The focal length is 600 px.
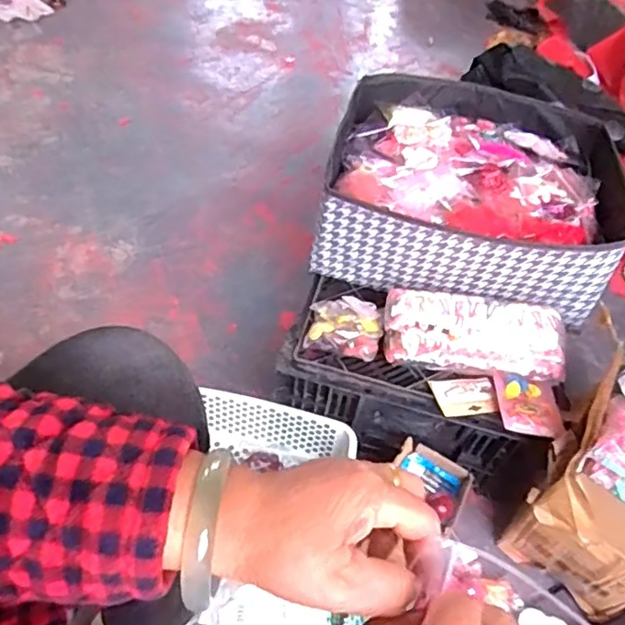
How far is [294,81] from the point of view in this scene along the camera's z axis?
1.693 meters

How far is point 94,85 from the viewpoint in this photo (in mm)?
1562

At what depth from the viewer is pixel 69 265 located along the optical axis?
114.3 centimetres

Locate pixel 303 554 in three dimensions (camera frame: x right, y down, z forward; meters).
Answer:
(-0.004, 0.106, 0.261)

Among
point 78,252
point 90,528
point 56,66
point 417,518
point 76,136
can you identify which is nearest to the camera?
point 90,528

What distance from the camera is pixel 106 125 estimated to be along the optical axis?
4.766 ft

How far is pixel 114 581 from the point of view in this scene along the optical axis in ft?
0.892

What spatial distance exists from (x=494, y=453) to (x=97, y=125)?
46.45 inches

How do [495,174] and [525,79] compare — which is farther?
[525,79]

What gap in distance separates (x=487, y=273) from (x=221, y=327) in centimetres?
51.6

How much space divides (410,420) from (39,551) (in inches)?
24.12

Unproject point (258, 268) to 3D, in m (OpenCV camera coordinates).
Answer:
(-0.106, -0.086, 1.182)

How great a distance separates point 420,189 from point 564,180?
232 mm

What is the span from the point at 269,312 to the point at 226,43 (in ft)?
3.471

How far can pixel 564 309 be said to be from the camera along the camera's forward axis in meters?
0.838

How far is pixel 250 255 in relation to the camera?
1.205 metres

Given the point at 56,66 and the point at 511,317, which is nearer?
the point at 511,317

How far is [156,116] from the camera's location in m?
1.488

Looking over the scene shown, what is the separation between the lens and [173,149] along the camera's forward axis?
143.3cm

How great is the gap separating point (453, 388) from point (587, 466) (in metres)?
0.190

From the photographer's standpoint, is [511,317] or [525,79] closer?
[511,317]

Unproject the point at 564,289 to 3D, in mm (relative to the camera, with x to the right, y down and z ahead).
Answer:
(338, -31, 802)

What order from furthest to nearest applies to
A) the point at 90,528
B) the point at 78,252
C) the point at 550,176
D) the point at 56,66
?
the point at 56,66 > the point at 78,252 > the point at 550,176 > the point at 90,528
